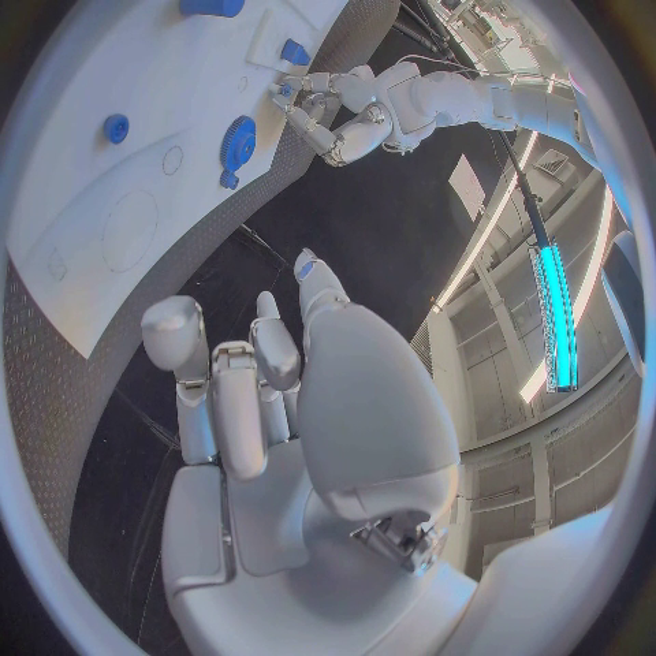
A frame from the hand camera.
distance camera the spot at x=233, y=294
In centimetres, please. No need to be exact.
About 78 cm.
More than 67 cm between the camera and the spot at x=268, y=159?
No.
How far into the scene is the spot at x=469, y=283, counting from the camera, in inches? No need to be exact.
About 101 in.
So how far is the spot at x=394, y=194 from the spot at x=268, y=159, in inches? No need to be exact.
About 33 in.
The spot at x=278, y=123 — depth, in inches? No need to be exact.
About 9 in.
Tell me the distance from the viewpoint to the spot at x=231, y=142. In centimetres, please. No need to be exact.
About 16 cm.
